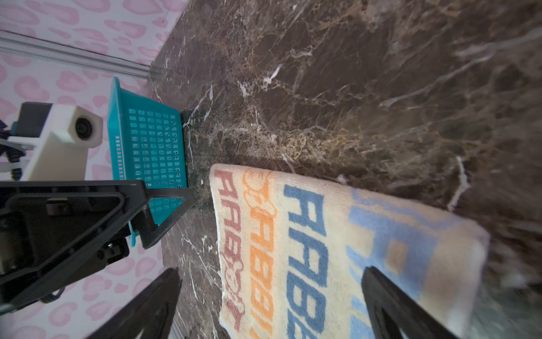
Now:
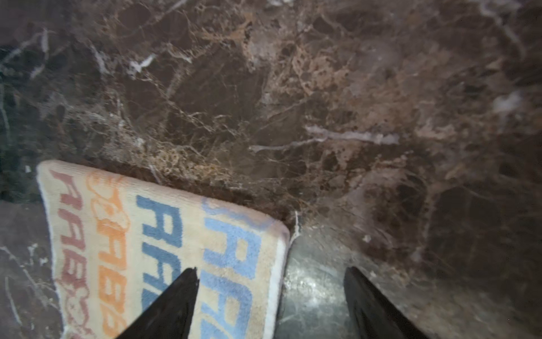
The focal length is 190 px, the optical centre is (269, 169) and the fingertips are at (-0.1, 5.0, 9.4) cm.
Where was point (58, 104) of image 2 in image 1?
[218, 131]
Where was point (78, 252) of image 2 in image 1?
[235, 233]
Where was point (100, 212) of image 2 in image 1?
[251, 201]
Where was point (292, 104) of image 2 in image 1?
[431, 37]
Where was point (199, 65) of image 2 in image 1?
[319, 53]
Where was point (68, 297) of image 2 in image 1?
[227, 268]
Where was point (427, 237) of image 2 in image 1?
out of view
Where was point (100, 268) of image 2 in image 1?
[251, 247]
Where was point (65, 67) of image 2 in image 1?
[222, 104]
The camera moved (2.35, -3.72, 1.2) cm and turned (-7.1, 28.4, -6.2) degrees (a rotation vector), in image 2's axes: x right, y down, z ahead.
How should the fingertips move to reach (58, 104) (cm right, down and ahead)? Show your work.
In image 1: (218, 131)
Lens distortion: small
Without the rotation = (218, 131) rotated by (7.1, -28.4, 6.2) degrees = (92, 74)
Parallax in x = 92 − 58 = 34 px
Pixels from centre = 92 − 269 = -177 px
Depth = (focal length × move right − pixels from centre × move ahead) ÷ parallax = (190 × 2.35 − (-177) × 1.2) ÷ 34 = (446.5 − (-212.4)) ÷ 34 = 658.9 ÷ 34 = 19.4 cm
Right of the camera ≈ -21.7 cm
Down from the camera ≈ -6.3 cm
From the fingertips = (right, down, depth) − fingertips = (-21.7, -6.3, 19.4) − (-0.1, 5.0, 9.4) = (-21.6, -11.3, 10.0) cm
Would closing now pinch that exact spot? no
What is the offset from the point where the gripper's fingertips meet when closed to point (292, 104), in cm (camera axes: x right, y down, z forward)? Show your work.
In image 1: (431, 37)
Lens distortion: small
Without the rotation = (431, 37) rotated by (7.1, -28.4, 6.2) degrees = (327, 49)
Parallax in y = 49 − 104 = -55 px
Pixels from centre = 49 − 169 = -120 px
Depth = (focal length × move down − pixels from centre × move ahead) ÷ parallax = (190 × (-3.72) − (-120) × 1.2) ÷ (-55) = (-706.8 − (-144)) ÷ (-55) = -562.8 ÷ (-55) = 10.2 cm
Right of the camera ≈ 1.2 cm
Down from the camera ≈ -3.3 cm
From the fingertips = (right, down, depth) − fingertips = (1.2, -3.3, 10.2) − (-0.1, 5.0, 9.4) = (1.3, -8.3, 0.8) cm
Would closing now pinch that exact spot? no
